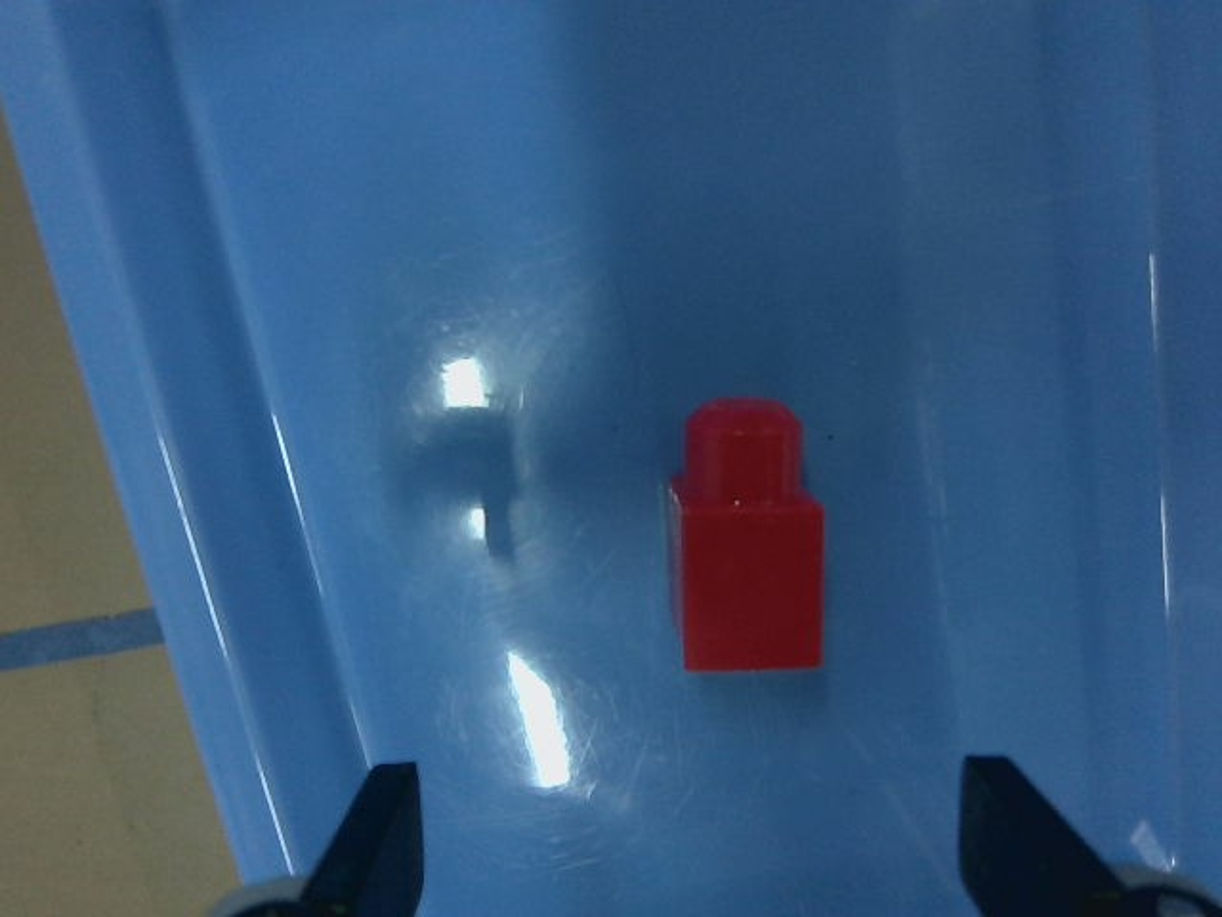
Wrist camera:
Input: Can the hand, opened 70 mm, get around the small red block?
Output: yes
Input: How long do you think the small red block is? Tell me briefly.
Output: The longest visible dimension of the small red block is 61 mm.
